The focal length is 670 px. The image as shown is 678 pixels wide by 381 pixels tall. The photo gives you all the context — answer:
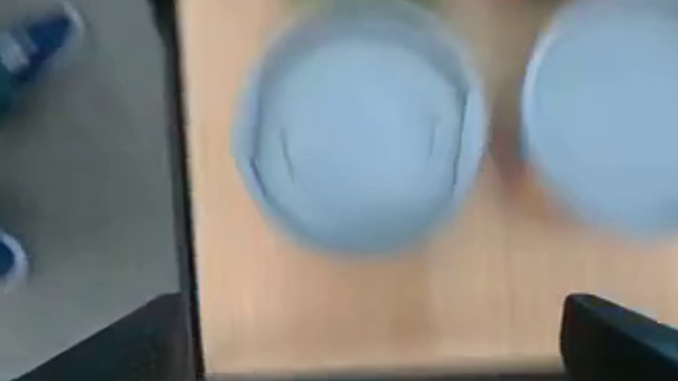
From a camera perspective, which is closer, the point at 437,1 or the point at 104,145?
the point at 437,1

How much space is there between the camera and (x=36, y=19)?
1141mm

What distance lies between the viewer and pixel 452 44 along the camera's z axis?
0.17 m

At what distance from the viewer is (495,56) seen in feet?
0.74

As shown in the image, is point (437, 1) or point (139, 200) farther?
point (139, 200)

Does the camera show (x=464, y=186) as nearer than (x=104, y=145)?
Yes

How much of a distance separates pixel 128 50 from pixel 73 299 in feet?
1.46

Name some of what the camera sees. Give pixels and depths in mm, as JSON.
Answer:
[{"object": "grey cans", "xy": [359, 122], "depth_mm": 176}, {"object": "shelf", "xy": [491, 293], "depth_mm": 219}]

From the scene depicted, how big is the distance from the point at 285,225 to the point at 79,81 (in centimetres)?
110.2

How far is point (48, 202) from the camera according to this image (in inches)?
45.70

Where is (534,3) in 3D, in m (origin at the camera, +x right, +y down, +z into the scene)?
(0.065, -0.062, 0.225)

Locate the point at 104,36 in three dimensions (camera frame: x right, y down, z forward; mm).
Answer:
(-410, -269, 1160)

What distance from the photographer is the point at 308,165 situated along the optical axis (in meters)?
0.18

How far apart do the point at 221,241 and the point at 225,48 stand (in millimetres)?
67

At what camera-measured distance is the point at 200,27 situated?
233 millimetres

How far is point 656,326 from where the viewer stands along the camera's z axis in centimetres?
9.3

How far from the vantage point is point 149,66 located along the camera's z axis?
3.762 feet

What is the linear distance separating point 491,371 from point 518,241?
0.05 meters
